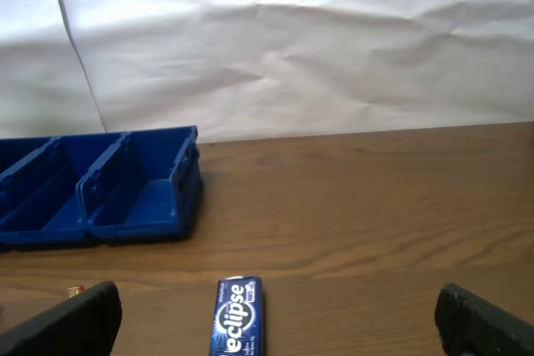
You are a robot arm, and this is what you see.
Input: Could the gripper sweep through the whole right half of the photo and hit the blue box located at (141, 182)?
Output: no
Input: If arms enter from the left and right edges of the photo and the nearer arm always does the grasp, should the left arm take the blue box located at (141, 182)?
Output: yes
